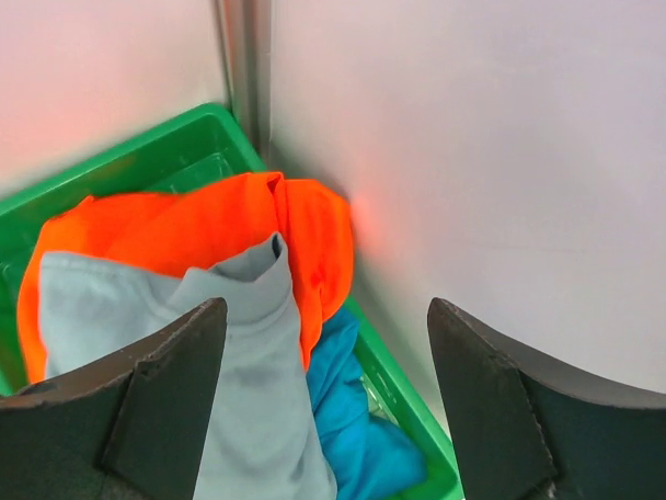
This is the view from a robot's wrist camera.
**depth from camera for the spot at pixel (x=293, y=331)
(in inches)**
11.6 in

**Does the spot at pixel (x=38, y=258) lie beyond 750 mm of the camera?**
no

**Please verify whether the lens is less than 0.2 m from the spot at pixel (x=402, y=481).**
no

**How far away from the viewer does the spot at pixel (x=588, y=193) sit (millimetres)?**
132 mm

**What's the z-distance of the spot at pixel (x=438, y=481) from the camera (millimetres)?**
323 mm

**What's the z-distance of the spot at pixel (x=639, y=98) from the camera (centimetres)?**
10.7 cm

